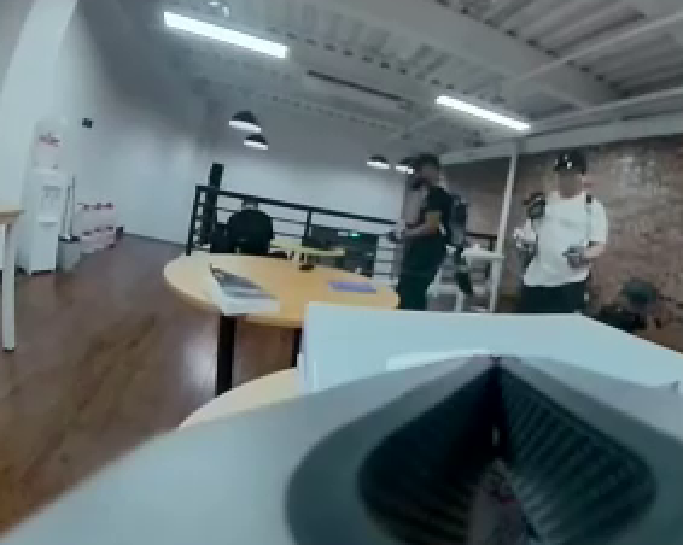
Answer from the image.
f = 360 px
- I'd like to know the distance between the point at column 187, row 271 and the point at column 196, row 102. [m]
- The straight-line distance between the point at column 187, row 271 and the point at column 196, row 102 is 4.42 meters.
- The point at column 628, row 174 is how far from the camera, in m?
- From where the picture was taken, the point at column 628, row 174 is about 2.90 meters away.
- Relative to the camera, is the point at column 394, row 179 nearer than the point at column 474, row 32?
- No
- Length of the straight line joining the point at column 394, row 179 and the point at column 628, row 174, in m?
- The point at column 394, row 179 and the point at column 628, row 174 are 3.37 meters apart.
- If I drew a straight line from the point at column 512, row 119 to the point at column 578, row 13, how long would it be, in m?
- The 3D distance between the point at column 512, row 119 and the point at column 578, row 13 comes to 1.58 meters.
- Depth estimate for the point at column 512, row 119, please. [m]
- The camera's distance to the point at column 512, row 119 comes out to 3.46 meters.
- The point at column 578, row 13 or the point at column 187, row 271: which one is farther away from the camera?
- Checking the point at column 578, row 13 against the point at column 187, row 271, the farther from the camera turns out to be the point at column 578, row 13.
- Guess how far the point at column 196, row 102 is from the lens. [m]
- Looking through the camera, the point at column 196, row 102 is about 5.02 meters away.
